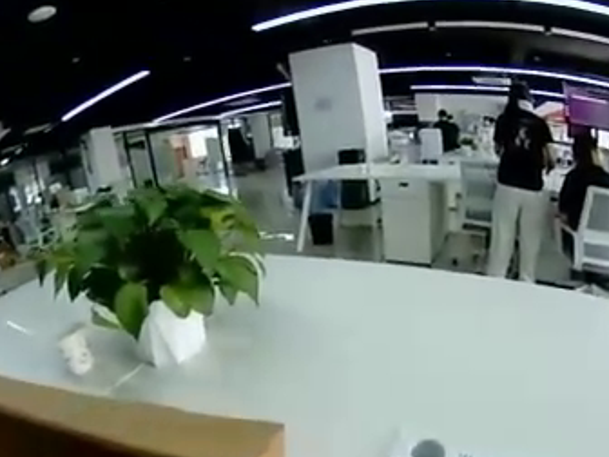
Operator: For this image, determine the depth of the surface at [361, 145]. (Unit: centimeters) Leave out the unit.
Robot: 529.3
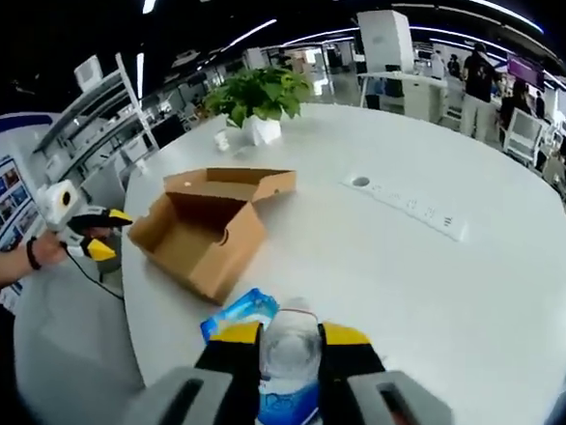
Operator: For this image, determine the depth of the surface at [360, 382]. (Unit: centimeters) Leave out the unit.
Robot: 4.4
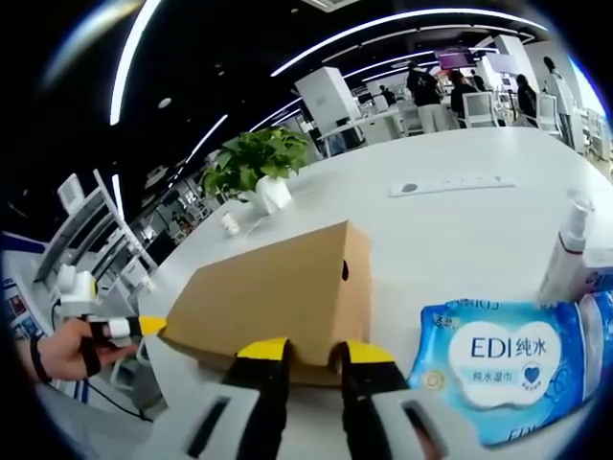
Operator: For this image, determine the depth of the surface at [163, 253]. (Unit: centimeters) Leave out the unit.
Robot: 202.8
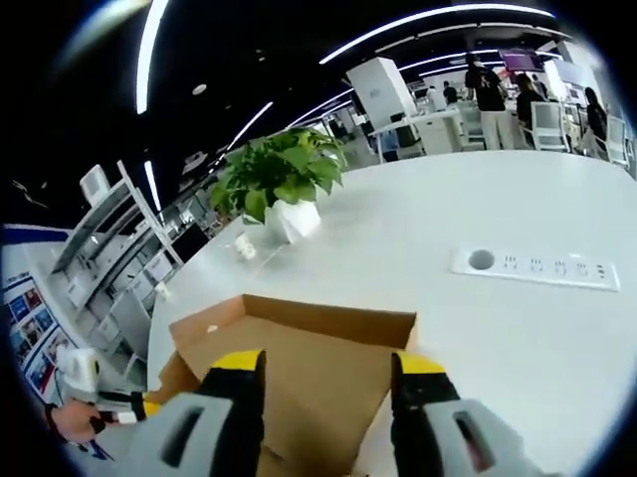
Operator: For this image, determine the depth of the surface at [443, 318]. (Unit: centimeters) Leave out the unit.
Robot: 20.7
